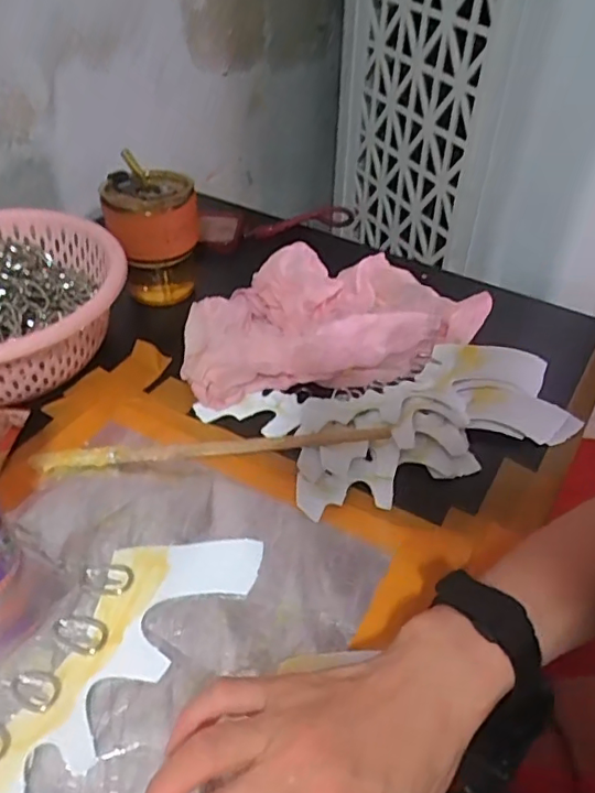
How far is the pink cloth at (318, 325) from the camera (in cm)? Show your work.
Opposite edges: (184, 343), (490, 296)
True size ≈ 27.6 cm
Size in the image = √((490 − 184)² + (343 − 296)²) = 310 px
Focal length ≈ 630 px
Depth = focal length × true size / size in the image = 630 × 27.6 / 310 = 56.1 cm
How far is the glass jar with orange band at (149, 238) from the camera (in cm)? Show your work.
Opposite edges: (128, 149), (154, 307)
True size ≈ 15.2 cm
Size in the image = √((154 − 128)² + (307 − 149)²) = 160 px
Depth = focal length × true size / size in the image = 630 × 15.2 / 160 = 59.9 cm
